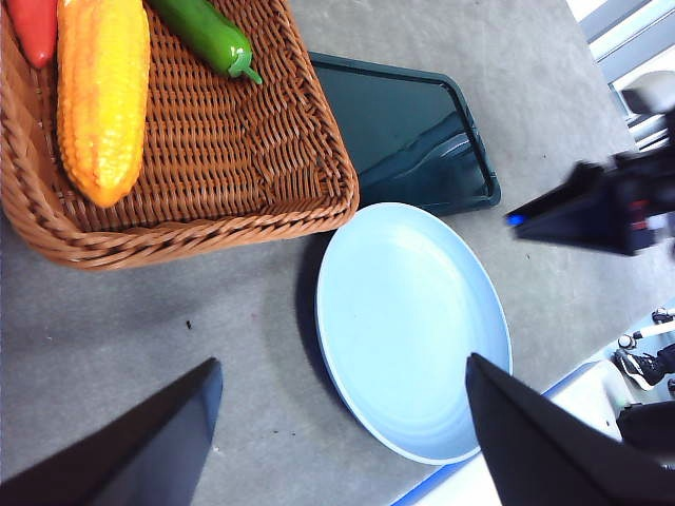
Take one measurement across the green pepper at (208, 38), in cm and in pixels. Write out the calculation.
Physical span ≈ 3.2 cm
Endpoints: (194, 53), (227, 19)
Apparent span = √((227 - 194)² + (53 - 19)²) = 47 px
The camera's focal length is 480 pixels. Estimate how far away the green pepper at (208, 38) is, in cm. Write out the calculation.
Distance = focal length × physical span / apparent span = 480 × 3.2 / 47 = 32.7 cm
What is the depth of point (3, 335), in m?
0.230
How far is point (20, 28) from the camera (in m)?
0.254
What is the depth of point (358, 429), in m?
0.328
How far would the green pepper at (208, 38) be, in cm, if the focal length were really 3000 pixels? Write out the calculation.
Distance = focal length × physical span / apparent span = 3000 × 3.2 / 47 = 204.3 cm
